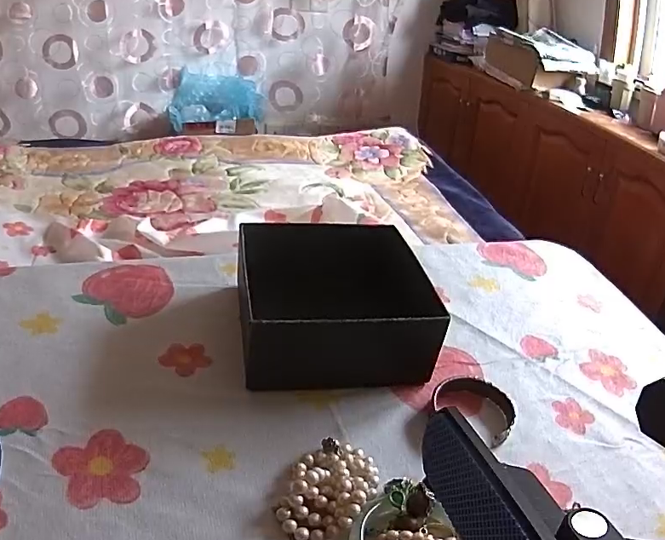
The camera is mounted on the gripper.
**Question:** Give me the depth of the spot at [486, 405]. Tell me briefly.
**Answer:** About 34.3 cm from the camera.

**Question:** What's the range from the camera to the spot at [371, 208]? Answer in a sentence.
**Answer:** It's about 126.6 cm away.

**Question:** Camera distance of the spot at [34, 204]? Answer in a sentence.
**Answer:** It's about 106.4 cm away.

